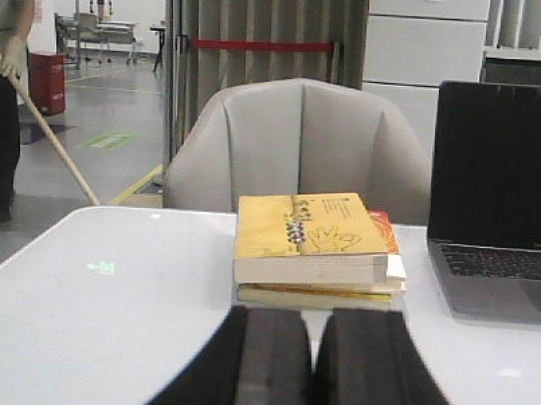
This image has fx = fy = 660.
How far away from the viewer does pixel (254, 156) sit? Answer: 119.8 centimetres.
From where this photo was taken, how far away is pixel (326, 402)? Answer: 8.9 centimetres.
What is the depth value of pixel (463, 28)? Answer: 317.1 centimetres.
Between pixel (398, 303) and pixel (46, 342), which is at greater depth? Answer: Pixel (398, 303).
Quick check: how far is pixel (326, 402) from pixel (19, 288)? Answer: 65.3 centimetres.
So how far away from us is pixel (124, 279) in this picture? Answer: 71.0 centimetres.
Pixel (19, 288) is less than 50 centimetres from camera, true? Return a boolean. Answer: False
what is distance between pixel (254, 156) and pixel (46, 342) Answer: 67.4 centimetres.
